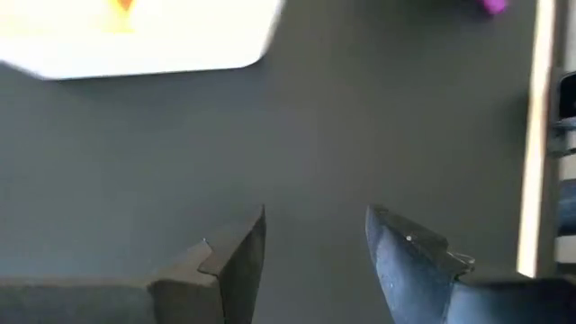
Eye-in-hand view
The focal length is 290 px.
which nearer the surface at [255, 71] vs the surface at [153, 37]	surface at [153, 37]
the surface at [315, 212] depth estimate (metres)	0.224
sensor-to-surface at [317, 288] distance (metres)	0.217
farther from viewpoint the surface at [472, 94] vs the surface at [247, 304]	surface at [472, 94]
viewer distance to the surface at [63, 68] (metres)	0.192
